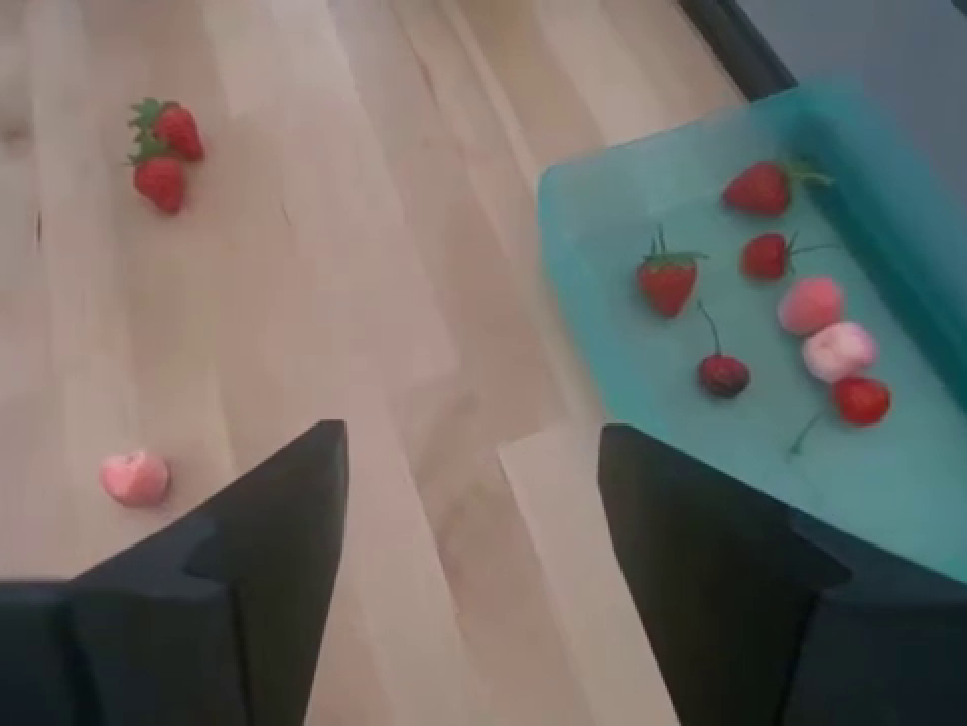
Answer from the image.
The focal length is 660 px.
Move the jaws to point at the teal tray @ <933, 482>: how far each way?
[A] right: 251 millimeters / down: 117 millimeters [B] left: 251 millimeters / down: 117 millimeters [C] left: 251 millimeters / up: 117 millimeters [D] right: 251 millimeters / up: 117 millimeters
A
Is the gripper currently to the right of the strawberry @ <164, 119>, so that it must move left?
[A] Yes [B] No
A
Estimate the gripper-frame move that brings the fingertips to the pink fruit @ <133, 472>.
[A] left: 155 millimeters / up: 119 millimeters / forward: 202 millimeters [B] left: 155 millimeters / down: 119 millimeters / forward: 202 millimeters [C] right: 155 millimeters / down: 119 millimeters / forward: 202 millimeters [D] right: 155 millimeters / up: 119 millimeters / forward: 202 millimeters
B
